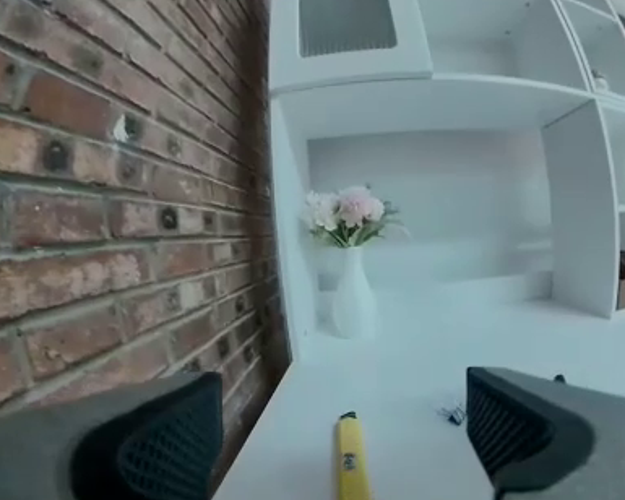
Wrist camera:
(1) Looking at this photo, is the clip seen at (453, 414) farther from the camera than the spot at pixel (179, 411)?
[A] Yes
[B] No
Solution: [A] Yes
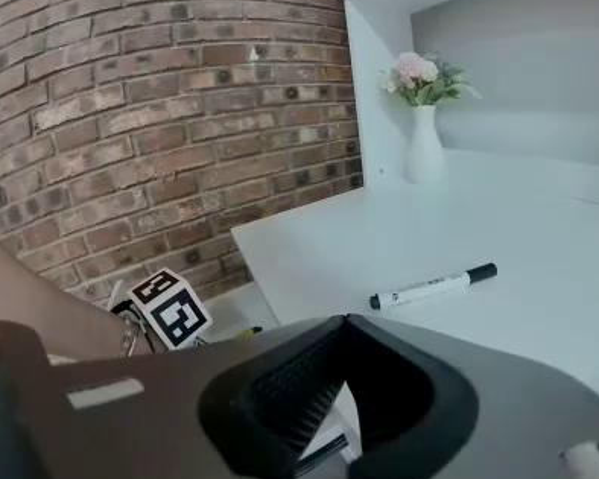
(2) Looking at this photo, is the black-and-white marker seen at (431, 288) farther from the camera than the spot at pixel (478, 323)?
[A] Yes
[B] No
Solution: [A] Yes
